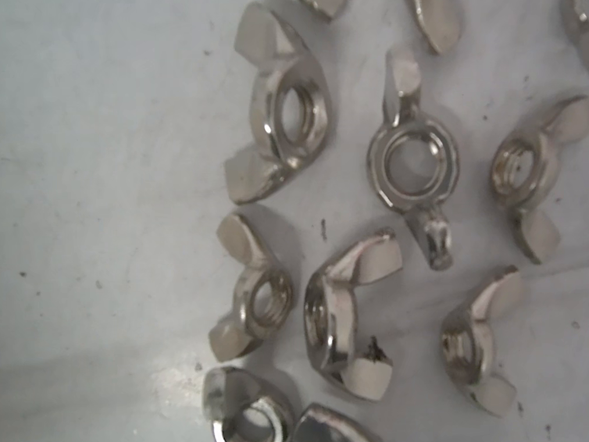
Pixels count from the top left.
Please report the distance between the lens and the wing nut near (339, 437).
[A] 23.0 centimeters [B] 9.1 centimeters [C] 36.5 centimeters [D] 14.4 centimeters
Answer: B
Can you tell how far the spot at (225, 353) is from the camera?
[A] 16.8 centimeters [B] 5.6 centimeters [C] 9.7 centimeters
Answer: C
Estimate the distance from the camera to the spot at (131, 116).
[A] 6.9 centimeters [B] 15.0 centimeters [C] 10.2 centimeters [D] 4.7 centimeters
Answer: C
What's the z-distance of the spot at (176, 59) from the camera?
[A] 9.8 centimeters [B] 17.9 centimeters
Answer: A
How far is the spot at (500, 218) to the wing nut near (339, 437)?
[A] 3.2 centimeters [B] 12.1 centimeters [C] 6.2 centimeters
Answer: C
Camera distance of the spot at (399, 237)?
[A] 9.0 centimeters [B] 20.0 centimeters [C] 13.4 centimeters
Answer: A
